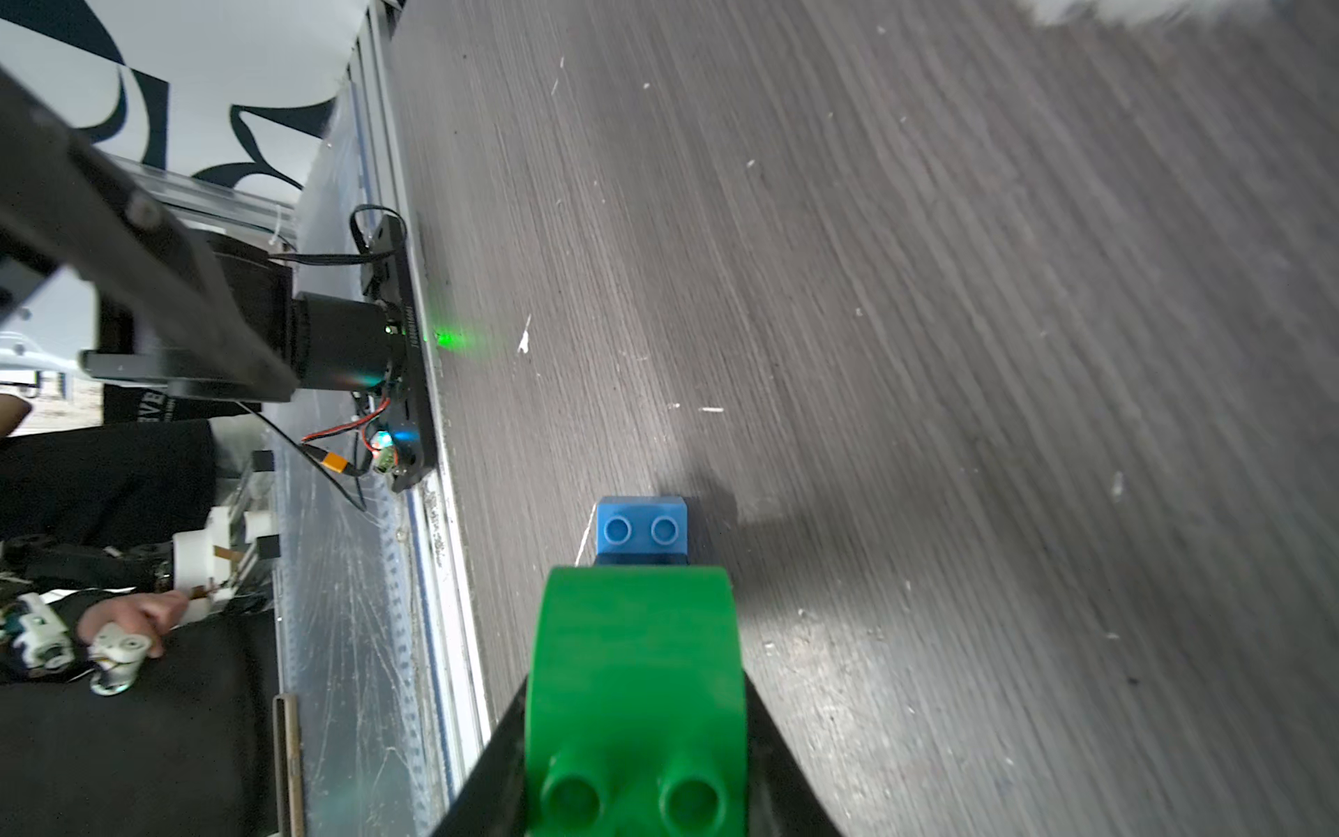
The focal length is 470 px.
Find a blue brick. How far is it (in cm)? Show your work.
Location: (639, 524)
Edge pixels: (596, 527), (687, 527)
Span in pixels = 687 - 596 = 91 px
True span ~ 3.1 cm
Depth = focal length * true span / span in pixels = 470 * 3.1 / 91 = 16.0 cm
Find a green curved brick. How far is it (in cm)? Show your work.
Location: (634, 699)
Edge pixels: (526, 701), (744, 701)
Span in pixels = 744 - 526 = 218 px
True span ~ 3.2 cm
Depth = focal length * true span / span in pixels = 470 * 3.2 / 218 = 6.9 cm
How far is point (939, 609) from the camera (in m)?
0.124
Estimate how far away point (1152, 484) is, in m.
0.098
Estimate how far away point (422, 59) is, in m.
0.354
